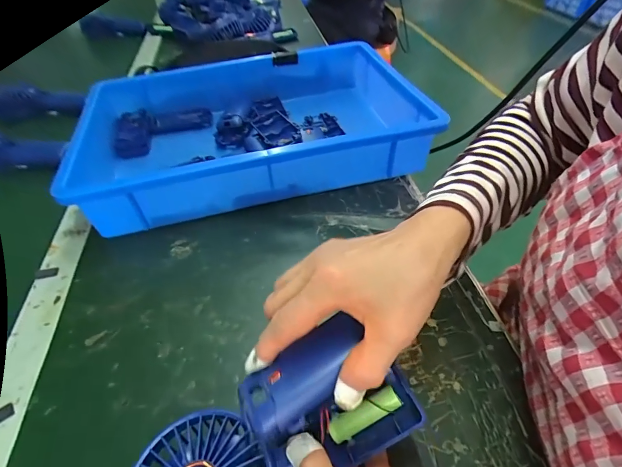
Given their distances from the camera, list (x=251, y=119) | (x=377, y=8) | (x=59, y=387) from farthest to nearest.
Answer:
(x=377, y=8) > (x=251, y=119) > (x=59, y=387)

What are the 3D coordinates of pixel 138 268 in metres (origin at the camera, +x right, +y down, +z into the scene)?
(-0.184, 0.038, 0.381)

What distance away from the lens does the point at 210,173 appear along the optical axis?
1.224ft

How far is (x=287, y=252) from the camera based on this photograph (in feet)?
1.27

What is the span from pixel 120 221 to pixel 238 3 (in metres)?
0.72

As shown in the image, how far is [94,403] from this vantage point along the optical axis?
0.919 feet

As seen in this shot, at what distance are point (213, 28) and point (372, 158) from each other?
58.7 centimetres

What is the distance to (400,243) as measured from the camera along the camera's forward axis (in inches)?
8.36

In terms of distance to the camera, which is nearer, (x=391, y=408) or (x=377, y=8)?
(x=391, y=408)

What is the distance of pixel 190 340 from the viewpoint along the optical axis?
0.32 meters

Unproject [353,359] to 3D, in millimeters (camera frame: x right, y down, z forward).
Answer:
(24, 72, 203)

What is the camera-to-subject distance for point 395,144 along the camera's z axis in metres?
0.41

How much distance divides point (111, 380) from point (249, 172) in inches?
9.10

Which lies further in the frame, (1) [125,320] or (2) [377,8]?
(2) [377,8]

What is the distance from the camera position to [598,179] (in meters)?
0.20

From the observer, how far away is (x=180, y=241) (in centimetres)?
40.6

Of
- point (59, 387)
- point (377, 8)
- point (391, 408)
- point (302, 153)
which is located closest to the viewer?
point (391, 408)

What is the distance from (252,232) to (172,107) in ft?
0.99

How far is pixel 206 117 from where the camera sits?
57.7 centimetres

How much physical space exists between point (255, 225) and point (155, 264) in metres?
0.12

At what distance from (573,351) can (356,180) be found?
303 mm

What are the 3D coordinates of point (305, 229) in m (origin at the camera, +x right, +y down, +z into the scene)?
(-0.007, -0.004, 0.411)
